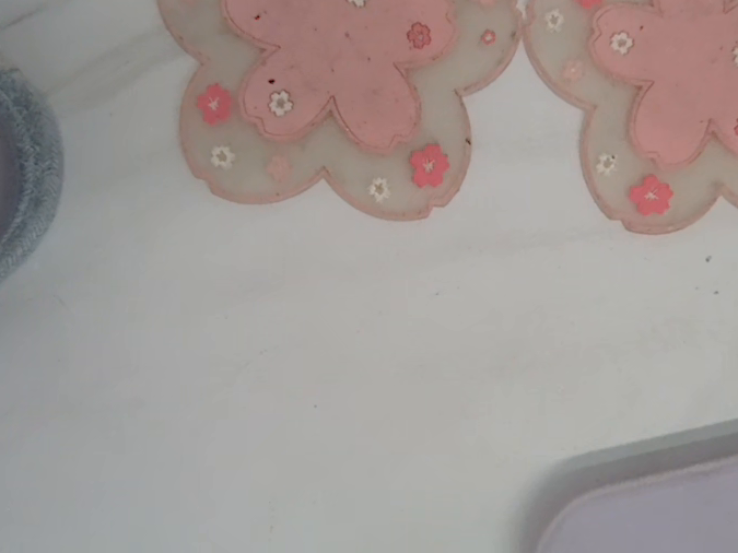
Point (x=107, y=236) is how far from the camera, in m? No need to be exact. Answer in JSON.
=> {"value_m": 0.30}
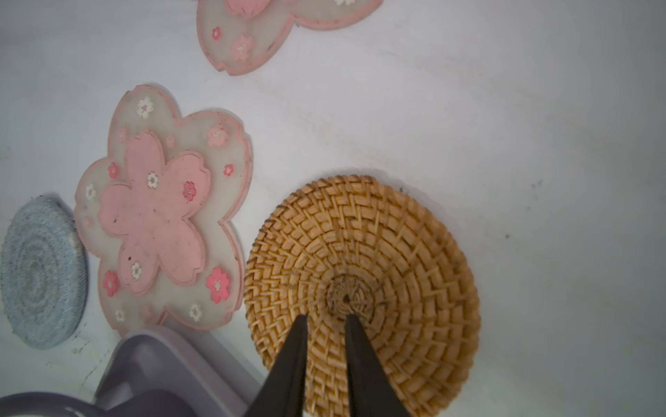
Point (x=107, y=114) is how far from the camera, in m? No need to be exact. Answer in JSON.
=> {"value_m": 0.17}
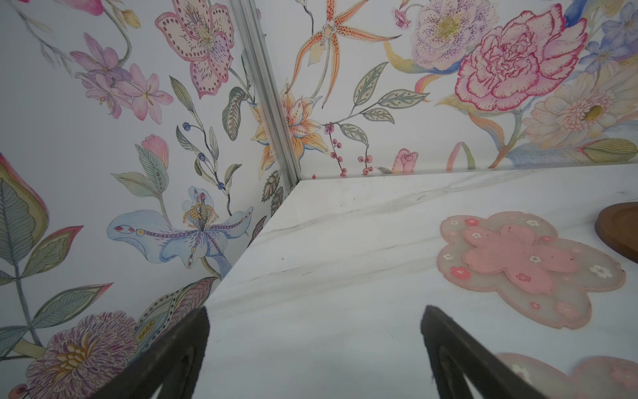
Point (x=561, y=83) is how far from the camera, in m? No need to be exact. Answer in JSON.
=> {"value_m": 0.35}
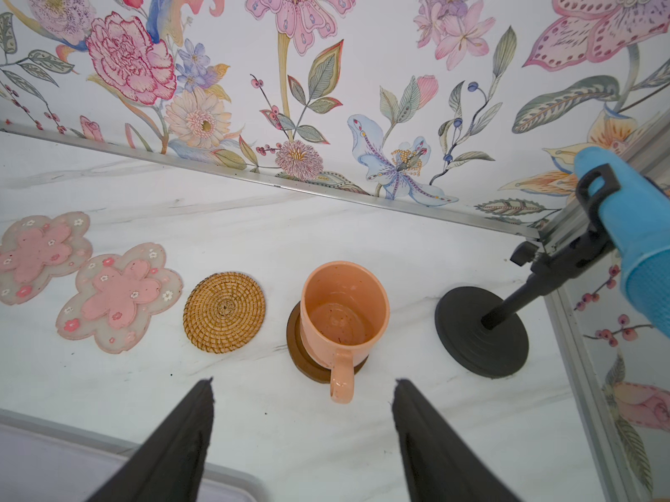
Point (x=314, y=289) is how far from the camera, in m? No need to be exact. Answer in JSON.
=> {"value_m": 0.32}
